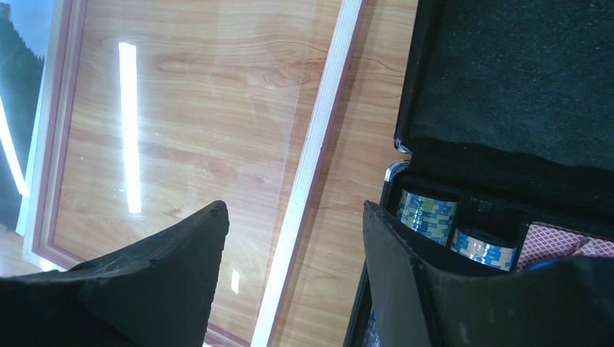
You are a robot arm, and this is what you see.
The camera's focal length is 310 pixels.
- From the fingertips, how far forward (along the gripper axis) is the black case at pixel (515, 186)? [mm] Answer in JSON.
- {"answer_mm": 44}
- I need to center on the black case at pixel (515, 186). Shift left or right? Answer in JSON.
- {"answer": "right"}
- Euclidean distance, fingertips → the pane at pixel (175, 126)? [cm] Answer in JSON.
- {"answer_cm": 23.0}
